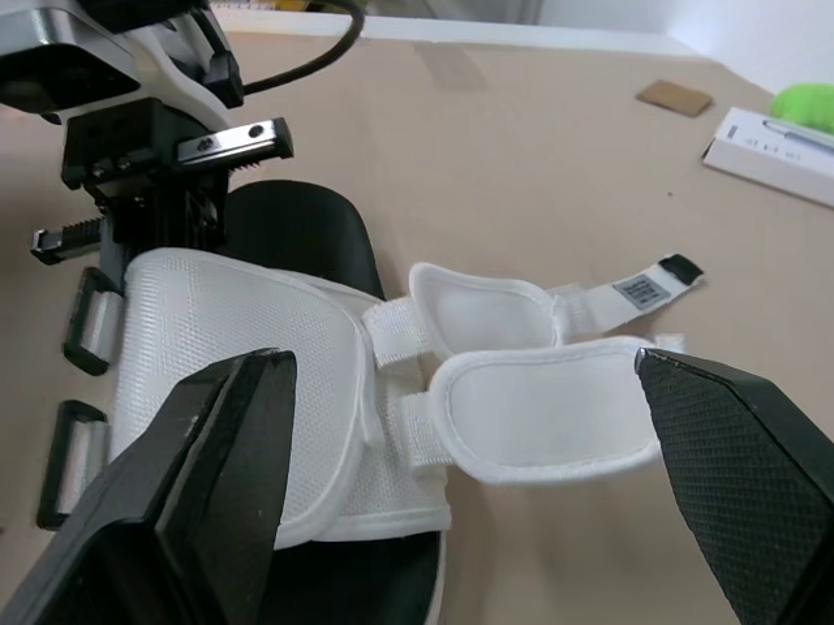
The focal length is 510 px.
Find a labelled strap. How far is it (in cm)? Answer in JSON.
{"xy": [424, 449], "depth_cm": 16.0}
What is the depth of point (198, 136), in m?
0.20
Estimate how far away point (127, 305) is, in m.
0.16
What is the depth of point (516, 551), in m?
0.17
